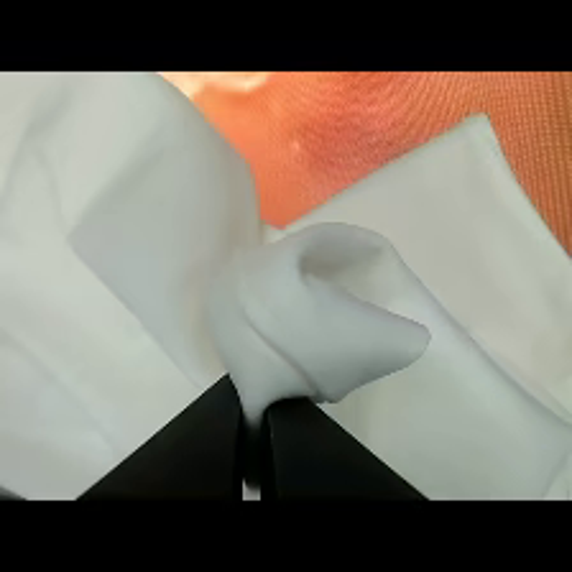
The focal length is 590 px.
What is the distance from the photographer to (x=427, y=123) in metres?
0.253

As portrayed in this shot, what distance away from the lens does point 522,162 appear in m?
0.240

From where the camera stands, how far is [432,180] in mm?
235

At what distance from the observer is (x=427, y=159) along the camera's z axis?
235 millimetres
